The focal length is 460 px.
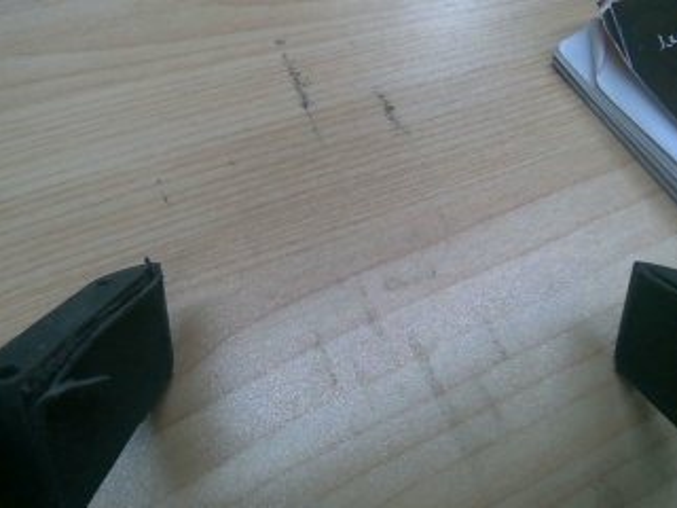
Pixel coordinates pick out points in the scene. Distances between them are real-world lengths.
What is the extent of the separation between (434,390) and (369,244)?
36 mm

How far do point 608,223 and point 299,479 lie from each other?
9.2 centimetres

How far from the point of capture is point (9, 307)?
0.105 meters

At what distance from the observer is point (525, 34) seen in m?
0.141

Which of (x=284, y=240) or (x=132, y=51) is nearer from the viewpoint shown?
(x=284, y=240)

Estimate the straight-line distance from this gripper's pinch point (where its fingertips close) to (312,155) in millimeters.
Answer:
39

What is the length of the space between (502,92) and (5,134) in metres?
0.140

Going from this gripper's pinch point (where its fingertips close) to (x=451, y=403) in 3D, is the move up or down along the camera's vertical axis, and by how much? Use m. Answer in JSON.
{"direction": "down", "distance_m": 0.023}

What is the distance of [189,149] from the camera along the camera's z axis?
0.124m

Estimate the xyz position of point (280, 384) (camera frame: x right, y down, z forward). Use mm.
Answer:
(-12, 27, 96)

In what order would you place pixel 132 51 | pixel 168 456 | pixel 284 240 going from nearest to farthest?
pixel 168 456, pixel 284 240, pixel 132 51

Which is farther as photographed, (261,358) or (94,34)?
(94,34)

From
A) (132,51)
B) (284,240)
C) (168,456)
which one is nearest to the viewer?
(168,456)

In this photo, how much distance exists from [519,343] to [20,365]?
8.9 cm

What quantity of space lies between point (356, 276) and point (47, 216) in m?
0.079

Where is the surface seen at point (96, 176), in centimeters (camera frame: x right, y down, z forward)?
(-6.3, -2.0, 12.1)

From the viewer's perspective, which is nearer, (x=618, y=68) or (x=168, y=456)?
(x=168, y=456)

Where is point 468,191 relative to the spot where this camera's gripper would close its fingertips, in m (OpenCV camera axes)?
(0.022, -0.023, 0.003)

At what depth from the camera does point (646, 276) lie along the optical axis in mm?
75

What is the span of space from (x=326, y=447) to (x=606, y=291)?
71 millimetres

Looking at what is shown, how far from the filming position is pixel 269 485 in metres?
0.088

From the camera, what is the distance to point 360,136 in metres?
0.124

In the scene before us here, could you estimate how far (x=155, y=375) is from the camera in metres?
0.081

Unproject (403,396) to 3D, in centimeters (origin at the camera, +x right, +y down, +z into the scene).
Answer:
(1.3, 2.9, 9.4)

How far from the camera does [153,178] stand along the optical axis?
12.0 centimetres

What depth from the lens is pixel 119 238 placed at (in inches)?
4.43

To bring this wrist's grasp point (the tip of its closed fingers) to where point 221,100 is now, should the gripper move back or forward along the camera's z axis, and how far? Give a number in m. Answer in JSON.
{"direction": "forward", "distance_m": 0.018}
